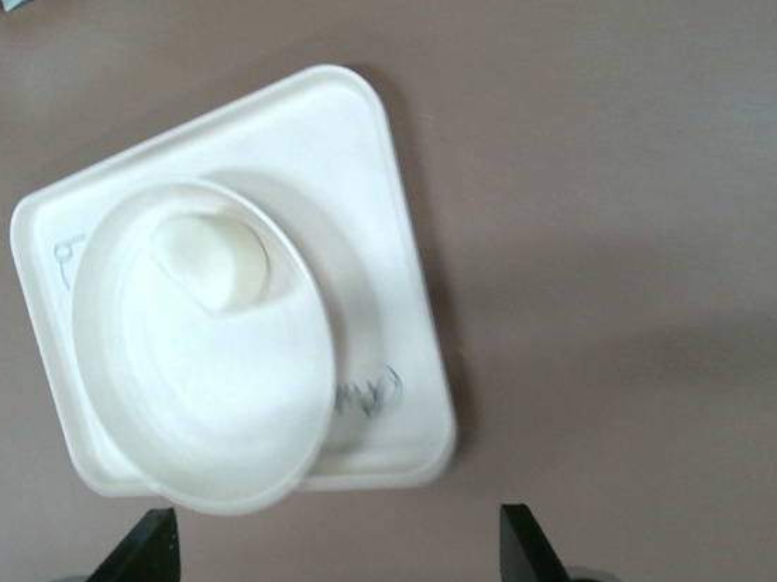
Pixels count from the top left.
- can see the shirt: no
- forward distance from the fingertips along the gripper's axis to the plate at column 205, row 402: 198 millimetres
